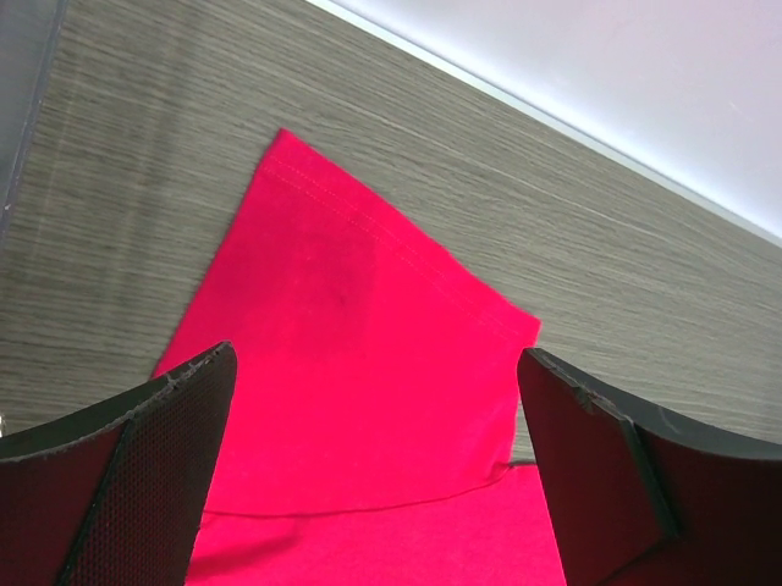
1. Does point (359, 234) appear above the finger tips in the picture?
yes
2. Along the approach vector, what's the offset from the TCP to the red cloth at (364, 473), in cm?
0.8 cm
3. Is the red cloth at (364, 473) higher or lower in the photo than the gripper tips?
lower
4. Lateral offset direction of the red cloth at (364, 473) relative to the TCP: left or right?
left
